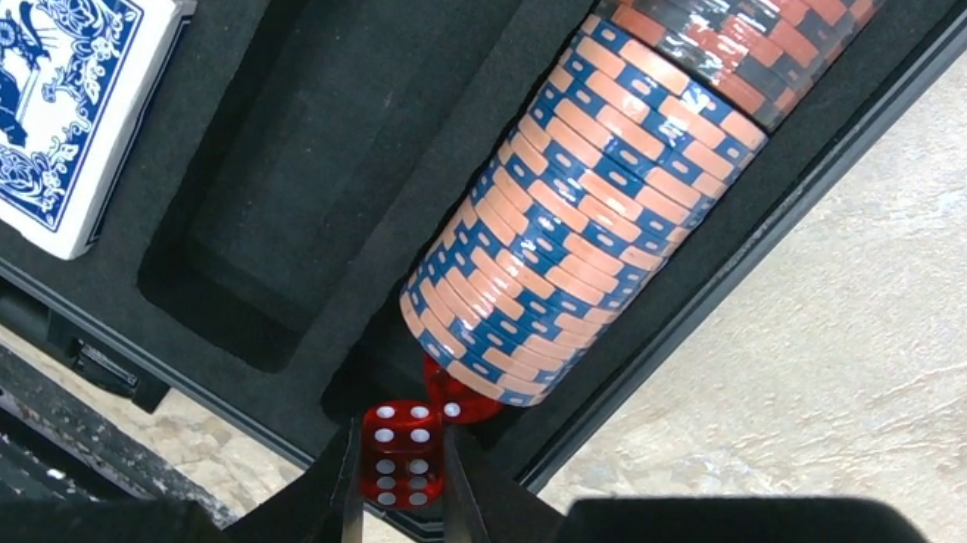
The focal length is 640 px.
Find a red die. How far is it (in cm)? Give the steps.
Position in the image: (401, 468)
Edge pixels: (401, 400), (401, 508)
Size in the image = 508 − 400 = 108 px
True size ≈ 2.3 cm
Distance = focal length × true size ÷ size in the image = 640 × 2.3 ÷ 108 = 13.6 cm
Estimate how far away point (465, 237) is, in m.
0.124
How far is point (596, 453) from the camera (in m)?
0.207
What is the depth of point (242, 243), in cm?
16.6
